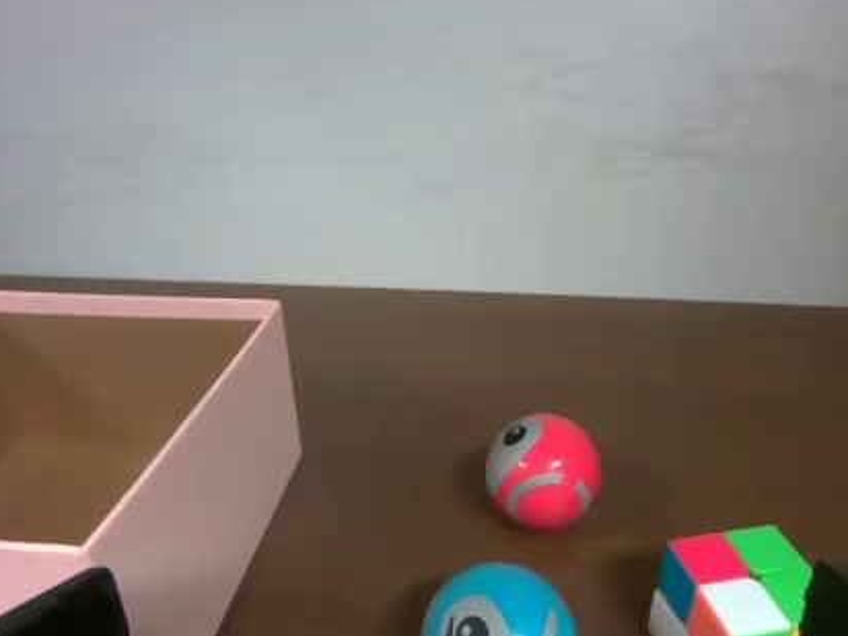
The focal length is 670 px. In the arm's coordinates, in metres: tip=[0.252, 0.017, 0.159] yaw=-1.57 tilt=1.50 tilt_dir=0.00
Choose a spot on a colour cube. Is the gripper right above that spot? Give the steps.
Colour cube: pixel (733, 577)
Going straight down, the gripper lands: below the picture
Gap right in the picture: about 0.110 m
Gap up in the picture: about 0.122 m
Picture right, in the arm's axes = (cos(yaw), sin(yaw)) = (cos(-1.57), sin(-1.57)) = (0.001, -1.000)
Picture up, in the arm's axes = (-sin(yaw), cos(yaw)) = (1.000, 0.001)
Move = gap right * picture right + gap up * picture up = 0.110 * (0.001, -1.000) + 0.122 * (1.000, 0.001) = (0.122, -0.110) m
Target = tip + move = (0.252, 0.017) + (0.122, -0.110) = (0.374, -0.093) m
Distance to move = sqrt(0.122^2 + (-0.110)^2) = 0.164 m
Lined up (within 0.02 m)? 0.164 >= 0.02, so no
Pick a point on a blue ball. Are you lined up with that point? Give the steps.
Blue ball: pixel (497, 628)
Going straight down, the gripper lands: below the picture
Gap right in the picture: about 0.016 m
Gap up in the picture: about 0.094 m
Picture right, in the arm's axes = (cos(yaw), sin(yaw)) = (cos(-1.57), sin(-1.57)) = (0.001, -1.000)
Picture up, in the arm's axes = (-sin(yaw), cos(yaw)) = (1.000, 0.001)
Move = gap right * picture right + gap up * picture up = 0.016 * (0.001, -1.000) + 0.094 * (1.000, 0.001) = (0.094, -0.016) m
Target = tip + move = (0.252, 0.017) + (0.094, -0.016) = (0.346, 0.001) m
Distance to move = sqrt(0.094^2 + (-0.016)^2) = 0.095 m
Lined up (within 0.02 m)? 0.095 >= 0.02, so no
